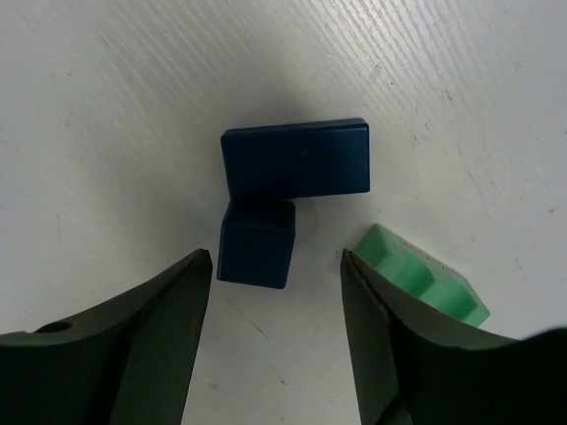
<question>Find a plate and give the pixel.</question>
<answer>This photo doesn't show any plate.</answer>
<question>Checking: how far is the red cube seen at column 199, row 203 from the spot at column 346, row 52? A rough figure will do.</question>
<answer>I don't see a red cube.</answer>
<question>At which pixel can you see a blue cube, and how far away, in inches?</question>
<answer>column 257, row 243, 6 inches</answer>
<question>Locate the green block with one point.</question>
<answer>column 424, row 277</answer>
